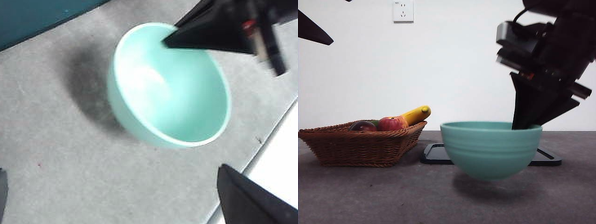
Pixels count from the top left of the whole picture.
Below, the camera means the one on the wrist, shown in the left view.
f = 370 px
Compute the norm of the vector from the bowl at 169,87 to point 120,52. 83 mm
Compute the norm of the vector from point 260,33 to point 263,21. 9 mm
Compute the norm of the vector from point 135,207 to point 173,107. 107 mm
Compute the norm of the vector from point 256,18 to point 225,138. 180 mm
